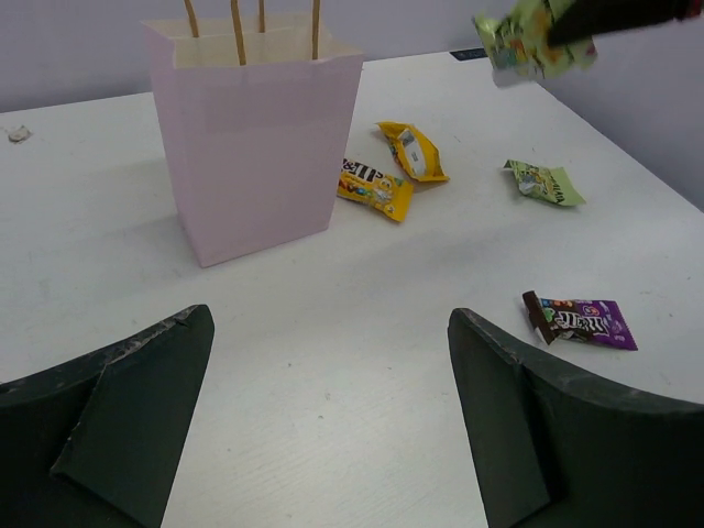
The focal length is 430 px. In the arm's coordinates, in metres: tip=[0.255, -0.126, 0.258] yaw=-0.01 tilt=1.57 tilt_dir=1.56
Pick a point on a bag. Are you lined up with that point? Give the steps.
Bag: pixel (255, 99)
Spot straight below the gripper: (284, 484)
Error right in the picture ~ -0.054 m
Error up in the picture ~ 0.220 m
Picture right, in the arm's axes = (cos(yaw), sin(yaw)) = (cos(-0.01), sin(-0.01)) = (1.000, -0.010)
Picture up, in the arm's axes = (-sin(yaw), cos(yaw)) = (0.010, 1.000)
Move = error right * picture right + error up * picture up = -0.054 * (1.000, -0.010) + 0.220 * (0.010, 1.000) = (-0.052, 0.221) m
Goal = tip + move = (0.255, -0.126) + (-0.052, 0.221) = (0.203, 0.095) m
Distance to move = sqrt((-0.052)**2 + 0.221**2) = 0.227 m
Lined up (within 0.02 m)? 0.227 >= 0.02, so no
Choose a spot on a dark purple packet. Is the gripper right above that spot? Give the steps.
Dark purple packet: pixel (575, 319)
Spot straight below the gripper: (284, 484)
Error right in the picture ~ 0.292 m
Error up in the picture ~ 0.169 m
Picture right, in the arm's axes = (cos(yaw), sin(yaw)) = (cos(-0.01), sin(-0.01)) = (1.000, -0.010)
Picture up, in the arm's axes = (-sin(yaw), cos(yaw)) = (0.010, 1.000)
Move = error right * picture right + error up * picture up = 0.292 * (1.000, -0.010) + 0.169 * (0.010, 1.000) = (0.294, 0.166) m
Goal = tip + move = (0.255, -0.126) + (0.294, 0.166) = (0.549, 0.040) m
Distance to move = sqrt(0.294**2 + 0.166**2) = 0.338 m
Lined up (within 0.02 m)? 0.338 >= 0.02, so no
